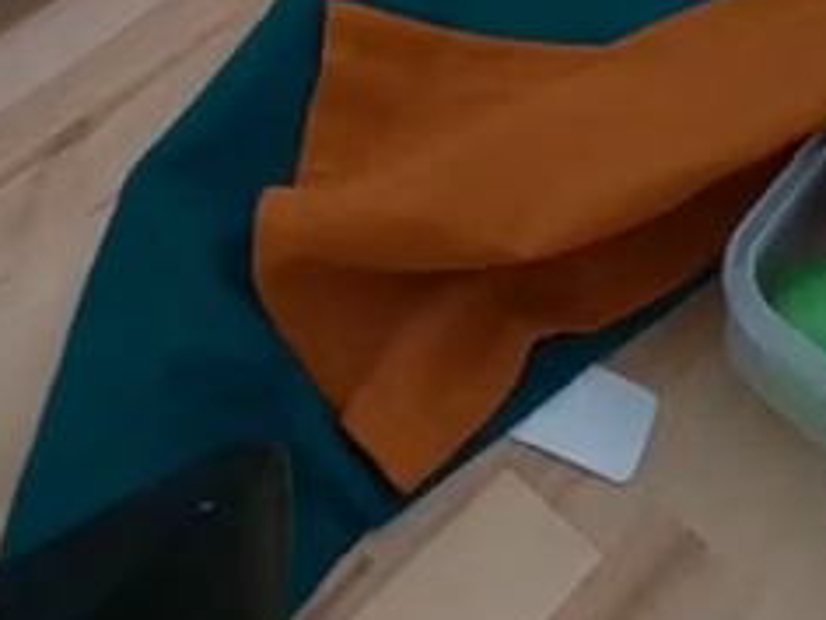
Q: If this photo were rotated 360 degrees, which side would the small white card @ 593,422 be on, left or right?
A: right
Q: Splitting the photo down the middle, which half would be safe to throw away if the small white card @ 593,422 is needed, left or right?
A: left
